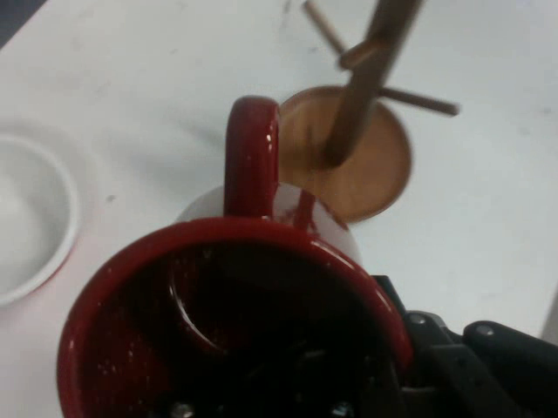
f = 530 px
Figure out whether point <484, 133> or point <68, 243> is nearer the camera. Point <68, 243>.
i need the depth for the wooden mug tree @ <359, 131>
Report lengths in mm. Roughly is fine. 457 mm.
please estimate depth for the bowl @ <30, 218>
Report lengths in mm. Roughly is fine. 462 mm.
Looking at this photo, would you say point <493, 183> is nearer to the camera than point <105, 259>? No.
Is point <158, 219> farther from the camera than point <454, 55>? No.
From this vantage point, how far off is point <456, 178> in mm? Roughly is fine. 536 mm.
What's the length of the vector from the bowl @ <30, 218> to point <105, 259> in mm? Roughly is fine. 73 mm.
